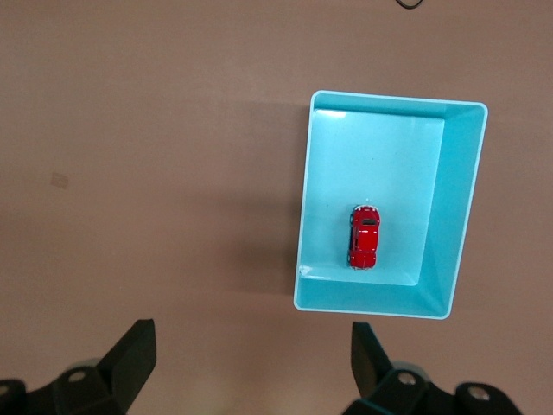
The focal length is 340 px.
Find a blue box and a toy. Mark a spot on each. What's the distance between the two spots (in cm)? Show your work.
Blue box: at (402, 156), depth ≈ 56.0 cm
Toy: at (365, 218), depth ≈ 54.7 cm
Difference across the image ≈ 12.3 cm
Depth difference = 56.0 - 54.7 = 1.3 cm
Straight-line distance = √(difference across the image² + depth difference²) = √(12.3² + 1.3²) = 12.4 cm
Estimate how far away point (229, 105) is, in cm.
54.7
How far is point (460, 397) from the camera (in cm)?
9.6
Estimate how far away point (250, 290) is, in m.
0.609
